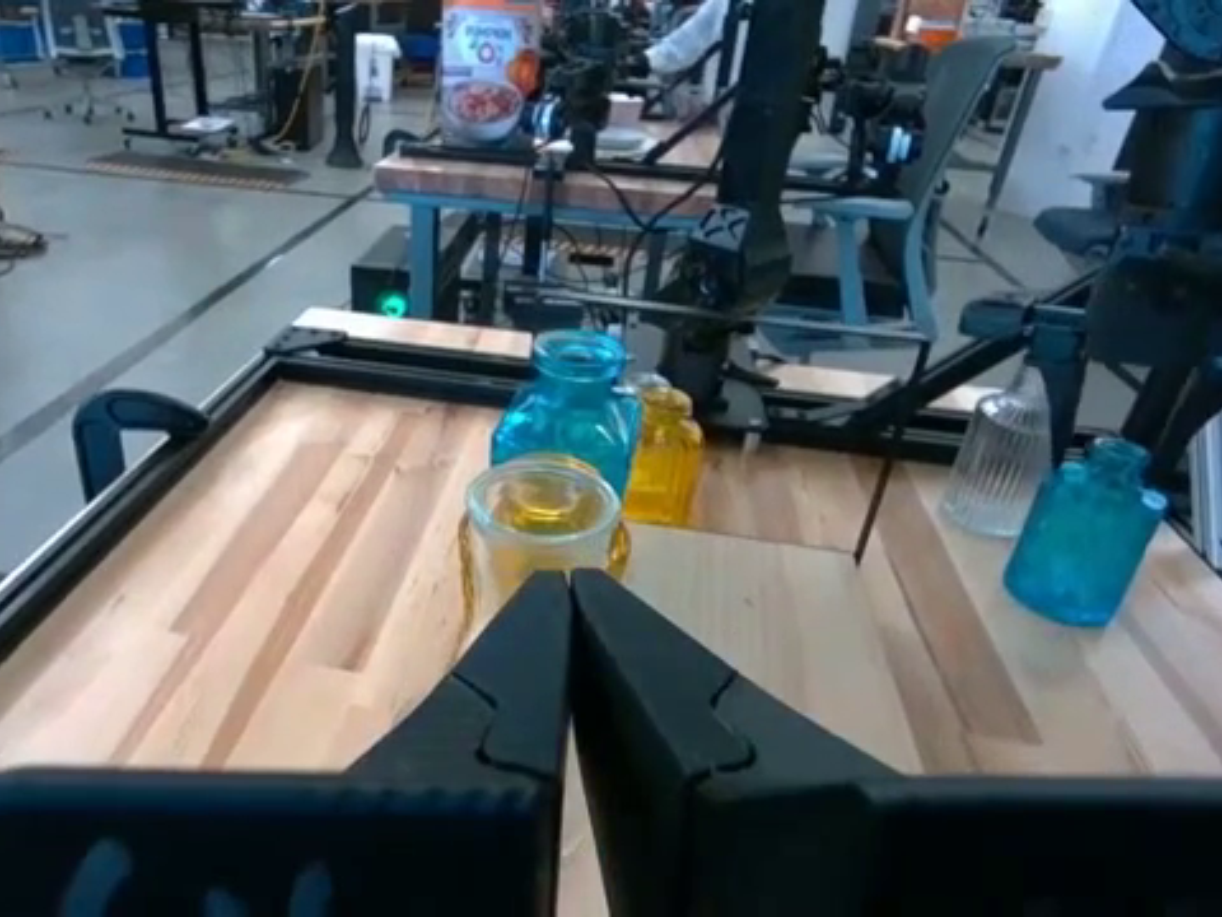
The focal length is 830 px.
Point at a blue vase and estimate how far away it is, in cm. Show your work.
Position in the image: (1095, 510)
Endpoints: (1049, 615), (1129, 444)
Size in the image = √((1129 - 1049)² + (615 - 444)²) = 189 px
Real size ≈ 11.3 cm
Depth = focal length × real size / size in the image = 830 × 11.3 / 189 = 49.6 cm
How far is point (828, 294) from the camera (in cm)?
204.0
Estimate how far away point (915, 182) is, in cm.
177.2
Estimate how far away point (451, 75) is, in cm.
174.3
